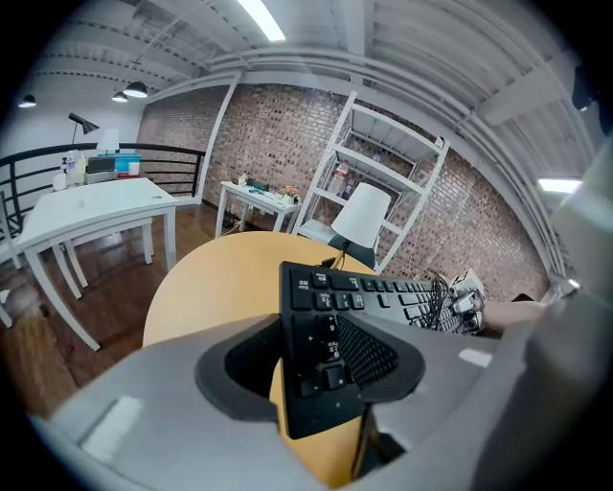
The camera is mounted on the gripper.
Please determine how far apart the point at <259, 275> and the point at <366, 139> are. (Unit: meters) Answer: That's roughly 1.909 meters.
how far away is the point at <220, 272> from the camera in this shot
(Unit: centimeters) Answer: 38.9 centimeters or so.
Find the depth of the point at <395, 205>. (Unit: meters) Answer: 1.647 meters.
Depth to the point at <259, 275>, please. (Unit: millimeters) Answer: Depth: 449 millimeters.
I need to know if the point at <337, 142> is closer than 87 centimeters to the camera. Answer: no
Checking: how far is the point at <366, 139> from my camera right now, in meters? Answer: It's 1.478 meters away.
